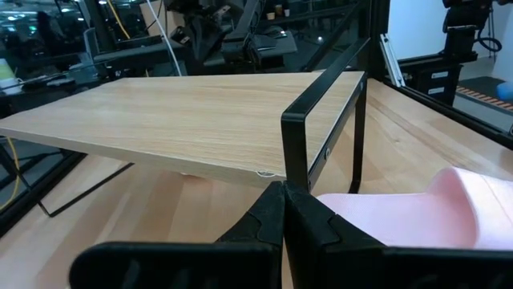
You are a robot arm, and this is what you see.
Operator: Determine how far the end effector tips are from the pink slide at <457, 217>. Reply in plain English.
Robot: Looks like 212 mm.
